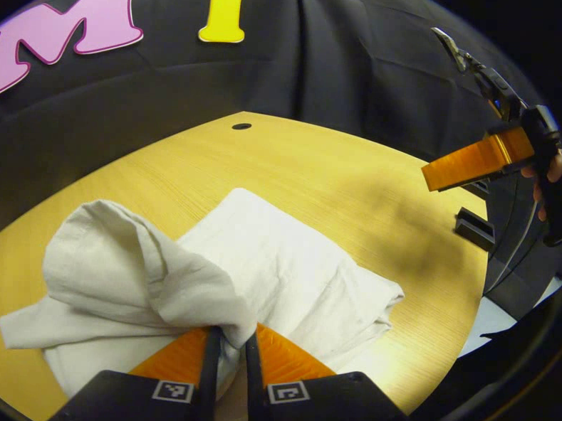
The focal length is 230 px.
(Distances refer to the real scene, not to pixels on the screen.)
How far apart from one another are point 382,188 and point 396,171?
0.096 m

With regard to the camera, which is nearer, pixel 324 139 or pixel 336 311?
pixel 336 311

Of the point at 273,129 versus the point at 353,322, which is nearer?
the point at 353,322

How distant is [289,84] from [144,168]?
1.967 ft

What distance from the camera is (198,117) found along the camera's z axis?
569 millimetres

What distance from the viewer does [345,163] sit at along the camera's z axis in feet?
1.319

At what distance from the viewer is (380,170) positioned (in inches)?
15.36

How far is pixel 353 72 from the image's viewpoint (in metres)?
0.499

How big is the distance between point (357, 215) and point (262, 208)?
12.3cm

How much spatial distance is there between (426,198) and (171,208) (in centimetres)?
39.9

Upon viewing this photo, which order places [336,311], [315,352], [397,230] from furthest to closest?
[397,230]
[336,311]
[315,352]

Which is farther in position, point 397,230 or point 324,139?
point 324,139

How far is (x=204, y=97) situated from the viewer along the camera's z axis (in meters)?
0.536

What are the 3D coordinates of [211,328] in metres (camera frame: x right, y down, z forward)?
(-0.037, 0.078, 0.111)

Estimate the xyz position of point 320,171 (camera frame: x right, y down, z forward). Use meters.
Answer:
(0.069, -0.075, 0.376)

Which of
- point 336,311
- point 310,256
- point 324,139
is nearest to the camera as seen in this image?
point 336,311

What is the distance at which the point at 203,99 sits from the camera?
535mm

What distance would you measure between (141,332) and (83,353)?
0.219ft

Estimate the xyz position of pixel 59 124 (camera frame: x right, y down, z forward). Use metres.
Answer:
(-0.414, -0.210, 0.253)

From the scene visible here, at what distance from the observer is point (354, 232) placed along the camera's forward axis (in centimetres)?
25.9

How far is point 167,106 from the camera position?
462 mm

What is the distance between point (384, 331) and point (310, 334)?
70 millimetres

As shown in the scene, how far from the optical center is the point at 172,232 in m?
0.250
